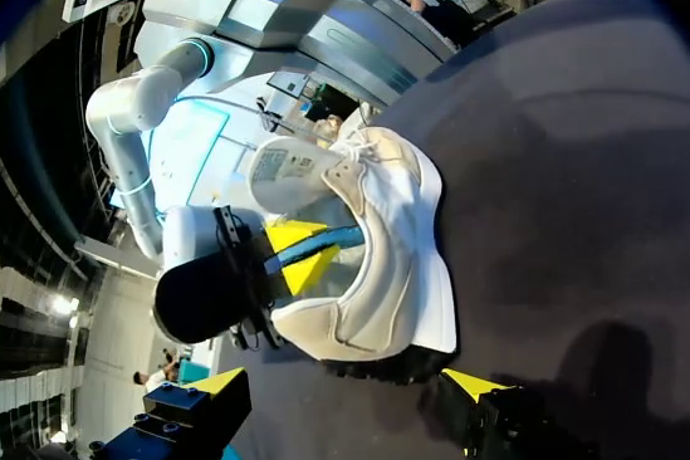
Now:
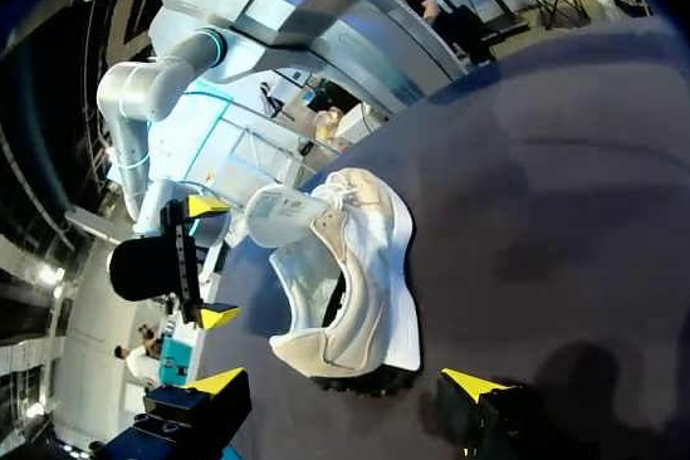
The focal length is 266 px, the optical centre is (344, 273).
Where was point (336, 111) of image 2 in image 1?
[334, 118]
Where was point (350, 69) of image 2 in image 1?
[342, 66]
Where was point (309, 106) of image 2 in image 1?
[307, 116]
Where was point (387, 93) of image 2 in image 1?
[382, 85]
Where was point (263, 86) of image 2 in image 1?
[259, 101]
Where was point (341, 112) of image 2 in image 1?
[340, 119]
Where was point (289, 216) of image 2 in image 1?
moved
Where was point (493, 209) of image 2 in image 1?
[516, 168]
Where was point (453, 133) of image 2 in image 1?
[457, 103]
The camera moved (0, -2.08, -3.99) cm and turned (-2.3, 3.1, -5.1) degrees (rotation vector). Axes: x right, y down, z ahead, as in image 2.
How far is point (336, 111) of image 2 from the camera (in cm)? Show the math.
Match in image 1: (334, 118)
Lens distortion: too large to triangulate
Estimated depth ~ 222.5 cm
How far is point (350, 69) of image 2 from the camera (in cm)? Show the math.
Match in image 1: (342, 66)
Lens distortion: too large to triangulate
Estimated depth ~ 59.3 cm
